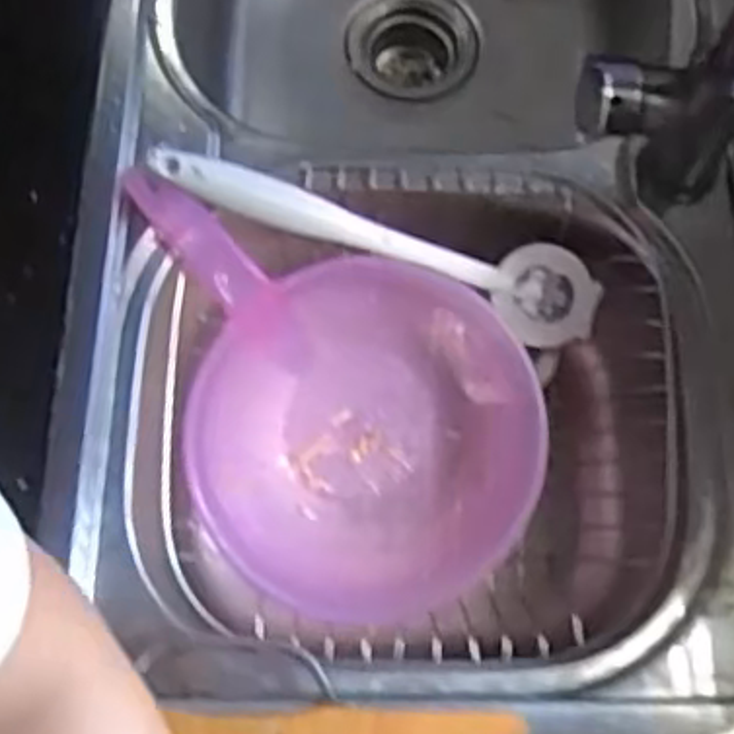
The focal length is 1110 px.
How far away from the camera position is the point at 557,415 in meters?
0.755

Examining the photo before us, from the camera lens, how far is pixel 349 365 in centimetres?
73.7

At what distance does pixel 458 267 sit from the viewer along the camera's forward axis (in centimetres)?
70.1

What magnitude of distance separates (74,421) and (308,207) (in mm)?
183

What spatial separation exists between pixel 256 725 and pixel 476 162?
1.145 feet

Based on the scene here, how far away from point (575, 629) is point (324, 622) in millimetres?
146

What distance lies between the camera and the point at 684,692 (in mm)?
583

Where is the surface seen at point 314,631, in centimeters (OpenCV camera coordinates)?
(-3.0, 15.1, 66.7)

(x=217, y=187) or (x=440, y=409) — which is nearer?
(x=217, y=187)

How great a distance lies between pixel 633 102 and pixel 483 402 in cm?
22.4

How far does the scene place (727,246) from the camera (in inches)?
26.67

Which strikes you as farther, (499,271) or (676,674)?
(499,271)

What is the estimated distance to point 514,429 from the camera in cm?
72.7

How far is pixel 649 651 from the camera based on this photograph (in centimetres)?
59.8

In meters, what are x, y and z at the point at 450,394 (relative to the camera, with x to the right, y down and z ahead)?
(0.055, 0.016, 0.734)

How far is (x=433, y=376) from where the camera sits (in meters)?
0.733

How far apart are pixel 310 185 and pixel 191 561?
23.4cm

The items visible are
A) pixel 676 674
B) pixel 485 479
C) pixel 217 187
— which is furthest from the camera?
pixel 485 479

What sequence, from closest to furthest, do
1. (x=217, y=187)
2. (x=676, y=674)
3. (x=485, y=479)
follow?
(x=676, y=674)
(x=217, y=187)
(x=485, y=479)

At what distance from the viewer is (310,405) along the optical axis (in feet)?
2.425

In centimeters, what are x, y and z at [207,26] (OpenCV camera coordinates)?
(-15.2, -32.6, 103.7)

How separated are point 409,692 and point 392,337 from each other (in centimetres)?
22.9

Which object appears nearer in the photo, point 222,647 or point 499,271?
point 222,647
